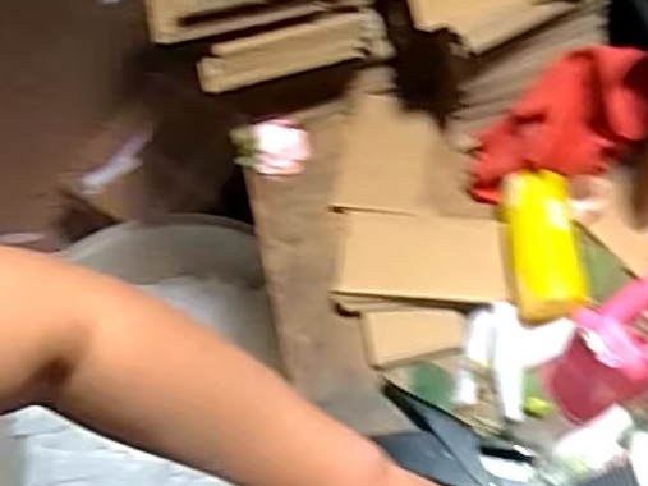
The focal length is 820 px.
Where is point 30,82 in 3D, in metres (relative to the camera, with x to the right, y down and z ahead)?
(-0.719, -0.400, 2.193)

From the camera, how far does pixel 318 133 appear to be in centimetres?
83.2

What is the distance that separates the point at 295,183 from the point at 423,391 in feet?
0.82

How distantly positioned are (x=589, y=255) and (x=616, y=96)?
14.4 centimetres

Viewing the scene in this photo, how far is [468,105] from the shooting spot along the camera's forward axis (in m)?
0.76

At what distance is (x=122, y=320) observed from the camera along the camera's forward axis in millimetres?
431

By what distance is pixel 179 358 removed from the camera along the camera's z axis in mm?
449

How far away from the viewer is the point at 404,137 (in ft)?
2.65

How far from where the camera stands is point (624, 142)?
0.68m

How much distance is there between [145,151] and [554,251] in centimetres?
108.6

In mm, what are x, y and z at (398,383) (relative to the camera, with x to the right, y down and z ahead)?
(64, 118, 686)

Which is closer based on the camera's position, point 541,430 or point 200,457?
point 200,457

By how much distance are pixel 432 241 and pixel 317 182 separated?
13.7 cm

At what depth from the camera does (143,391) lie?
0.43 m

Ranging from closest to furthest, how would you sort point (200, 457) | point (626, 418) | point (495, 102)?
point (200, 457)
point (626, 418)
point (495, 102)

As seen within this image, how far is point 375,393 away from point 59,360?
1.078 ft

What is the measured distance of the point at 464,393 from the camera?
0.66 metres

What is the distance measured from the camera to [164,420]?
1.471 feet

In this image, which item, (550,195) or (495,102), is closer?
(550,195)

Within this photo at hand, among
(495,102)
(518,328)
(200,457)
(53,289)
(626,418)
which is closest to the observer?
(53,289)

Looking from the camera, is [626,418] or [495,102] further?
[495,102]

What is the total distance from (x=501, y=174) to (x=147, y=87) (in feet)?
3.58

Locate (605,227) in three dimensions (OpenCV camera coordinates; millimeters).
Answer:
(252, -14, 702)
